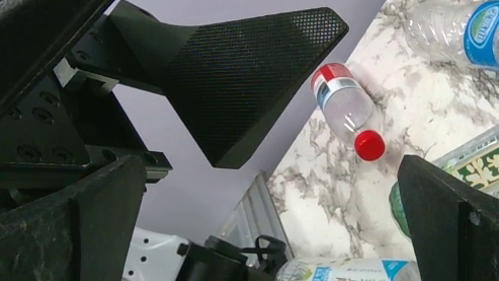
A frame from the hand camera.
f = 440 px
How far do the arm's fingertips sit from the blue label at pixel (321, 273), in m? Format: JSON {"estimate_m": 0.285}
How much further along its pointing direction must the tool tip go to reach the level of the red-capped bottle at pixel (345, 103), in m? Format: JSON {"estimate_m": 0.269}
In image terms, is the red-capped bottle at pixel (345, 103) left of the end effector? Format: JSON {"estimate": false}
